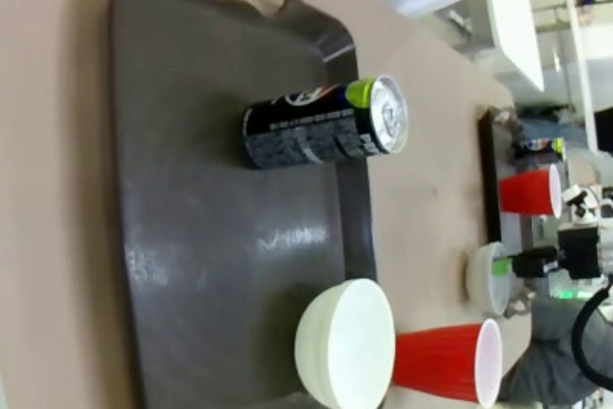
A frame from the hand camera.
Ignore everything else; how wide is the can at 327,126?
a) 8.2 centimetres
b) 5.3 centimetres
b) 5.3 centimetres
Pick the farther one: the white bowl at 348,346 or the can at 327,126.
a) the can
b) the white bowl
b) the white bowl
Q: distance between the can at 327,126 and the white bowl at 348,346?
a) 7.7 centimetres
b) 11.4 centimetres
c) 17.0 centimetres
c) 17.0 centimetres
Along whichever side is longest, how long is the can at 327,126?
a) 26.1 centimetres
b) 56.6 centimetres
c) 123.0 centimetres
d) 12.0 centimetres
d) 12.0 centimetres
